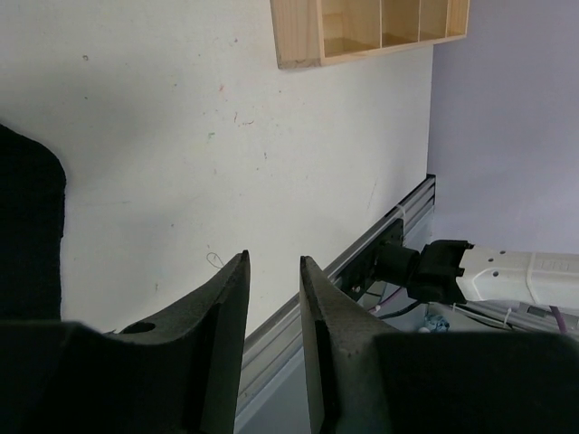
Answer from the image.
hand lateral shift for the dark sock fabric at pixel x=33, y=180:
Left 131mm
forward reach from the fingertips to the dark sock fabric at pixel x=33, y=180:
52mm
